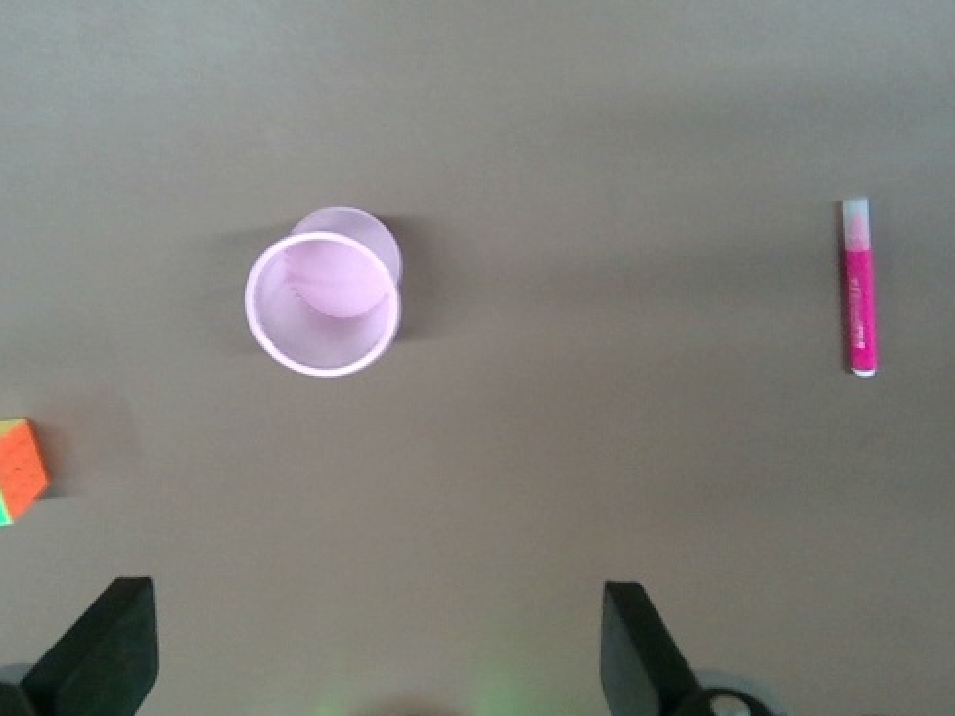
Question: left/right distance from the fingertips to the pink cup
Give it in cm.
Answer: left 6.3

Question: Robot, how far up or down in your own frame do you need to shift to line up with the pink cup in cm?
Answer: up 6.9

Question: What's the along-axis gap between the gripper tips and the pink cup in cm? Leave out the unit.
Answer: 38.3

